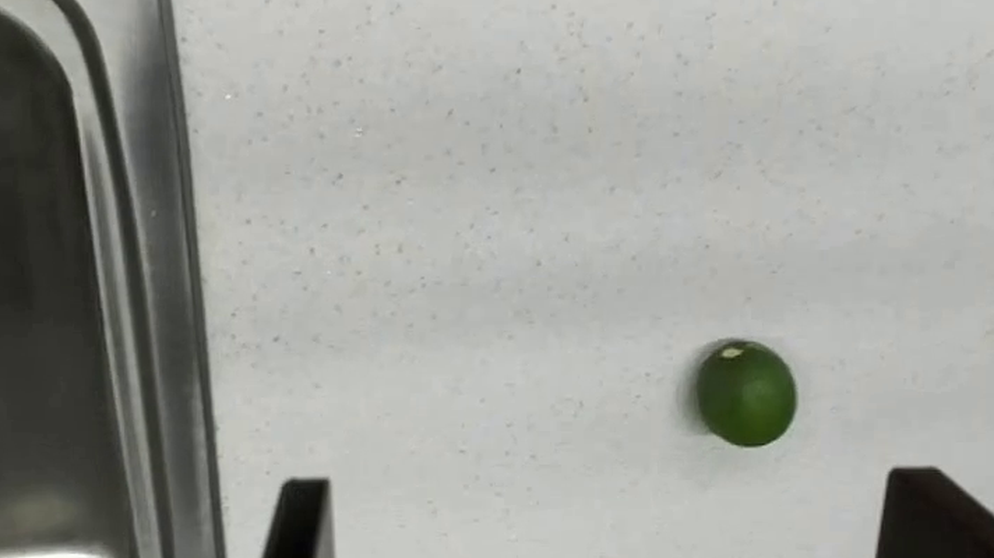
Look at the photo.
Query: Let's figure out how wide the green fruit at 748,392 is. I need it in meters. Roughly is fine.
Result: Around 0.06 meters
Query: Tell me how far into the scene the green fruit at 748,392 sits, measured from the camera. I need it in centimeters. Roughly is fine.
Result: Around 59 centimeters
